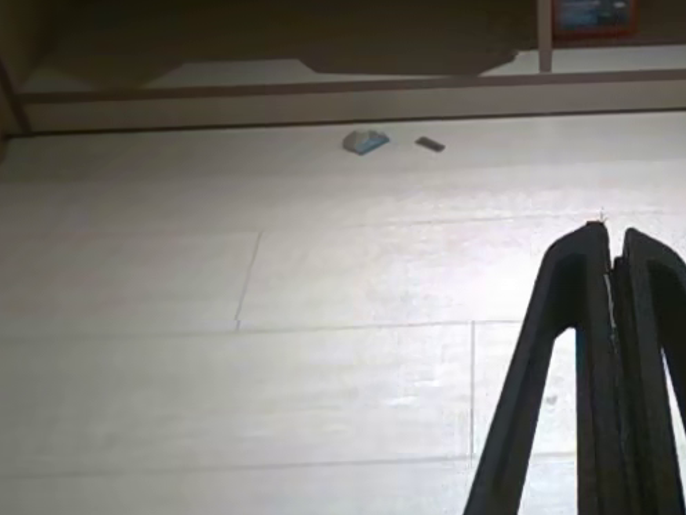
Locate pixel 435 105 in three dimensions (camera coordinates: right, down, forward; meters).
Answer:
(0.146, -0.234, 1.387)

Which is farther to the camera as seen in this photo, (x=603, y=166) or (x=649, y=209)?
(x=603, y=166)

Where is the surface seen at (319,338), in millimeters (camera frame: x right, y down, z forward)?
(-23, 96, 1082)

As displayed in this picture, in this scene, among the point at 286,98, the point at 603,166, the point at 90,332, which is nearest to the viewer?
the point at 90,332

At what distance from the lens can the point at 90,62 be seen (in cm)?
152.4

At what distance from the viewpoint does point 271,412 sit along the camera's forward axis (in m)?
1.005

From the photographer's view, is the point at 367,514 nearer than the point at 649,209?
Yes

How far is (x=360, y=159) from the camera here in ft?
4.446

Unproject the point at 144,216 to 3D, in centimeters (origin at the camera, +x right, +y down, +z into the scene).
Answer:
(-26.3, -5.6, 132.0)

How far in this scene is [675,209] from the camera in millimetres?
1159

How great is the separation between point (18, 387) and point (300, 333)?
318mm

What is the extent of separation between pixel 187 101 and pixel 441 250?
50.3 cm

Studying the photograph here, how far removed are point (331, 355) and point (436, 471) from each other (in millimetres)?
210

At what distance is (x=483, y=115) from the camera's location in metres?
1.389

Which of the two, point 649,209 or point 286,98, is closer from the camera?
point 649,209

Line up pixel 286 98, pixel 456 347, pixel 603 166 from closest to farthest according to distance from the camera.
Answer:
1. pixel 456 347
2. pixel 603 166
3. pixel 286 98

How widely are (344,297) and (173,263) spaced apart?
9.54 inches

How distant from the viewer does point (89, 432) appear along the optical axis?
1.032m

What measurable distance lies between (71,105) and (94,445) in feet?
2.108

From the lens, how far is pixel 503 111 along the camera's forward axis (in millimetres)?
1383

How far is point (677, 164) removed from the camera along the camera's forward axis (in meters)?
1.235

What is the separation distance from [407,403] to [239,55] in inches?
28.67

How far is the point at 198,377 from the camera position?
1.065 metres
